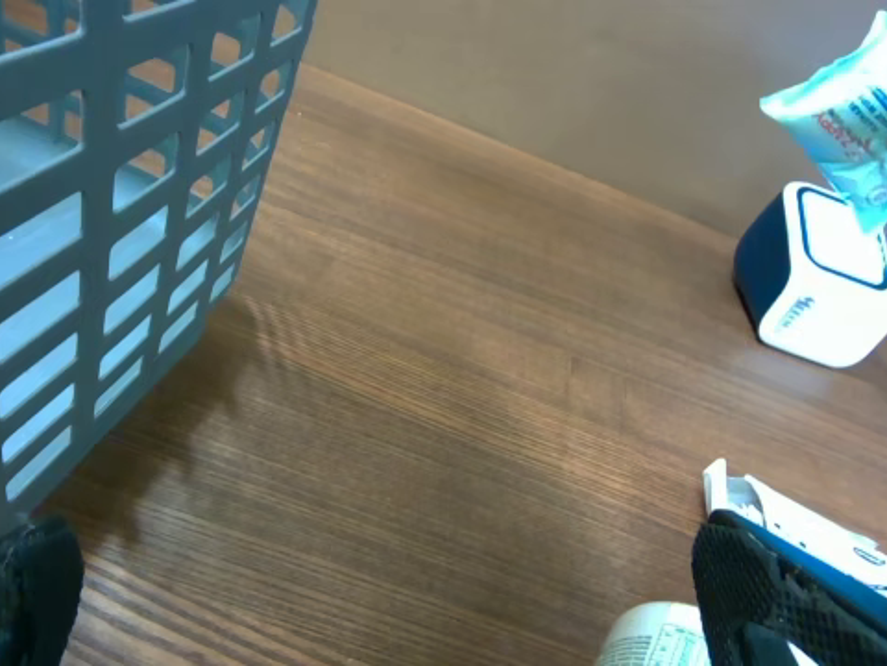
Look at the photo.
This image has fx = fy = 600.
How far must the jaws travel forward to reach the level of the thin teal-green plastic packet seen at (839,111)? I need it in inches. Just the number. Answer: 13
Is the target, the thin teal-green plastic packet seen at (839,111), left or right of where the fingers are? Answer: right
